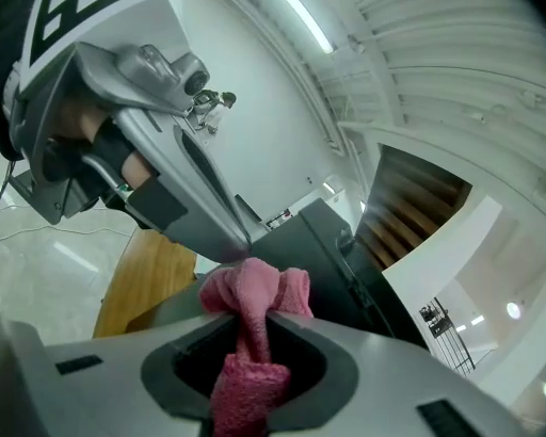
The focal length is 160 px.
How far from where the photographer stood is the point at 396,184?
81.24 inches

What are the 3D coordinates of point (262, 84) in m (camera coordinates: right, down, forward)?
(-0.104, -2.290, 2.348)

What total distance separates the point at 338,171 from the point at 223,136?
2.654m

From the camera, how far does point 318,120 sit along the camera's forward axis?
113.65 inches

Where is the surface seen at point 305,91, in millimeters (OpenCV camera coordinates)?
(620, -2217, 2453)

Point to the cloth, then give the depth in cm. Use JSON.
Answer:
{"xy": [251, 306], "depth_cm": 9.5}

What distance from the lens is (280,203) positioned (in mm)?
3887

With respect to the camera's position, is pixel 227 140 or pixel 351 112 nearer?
pixel 351 112

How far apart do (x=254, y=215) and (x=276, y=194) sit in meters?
0.763

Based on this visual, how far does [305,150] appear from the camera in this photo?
3.255 m

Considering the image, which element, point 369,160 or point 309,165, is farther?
point 309,165

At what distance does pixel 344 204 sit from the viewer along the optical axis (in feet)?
13.159

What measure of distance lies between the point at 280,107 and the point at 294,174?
1.386m

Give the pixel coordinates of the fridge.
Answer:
(333, 251)

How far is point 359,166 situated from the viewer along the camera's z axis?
2.856 meters

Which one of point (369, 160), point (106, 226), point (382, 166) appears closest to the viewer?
point (106, 226)

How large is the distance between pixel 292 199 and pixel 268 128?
1.727m

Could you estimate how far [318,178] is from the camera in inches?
146.44

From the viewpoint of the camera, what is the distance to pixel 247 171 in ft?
10.530
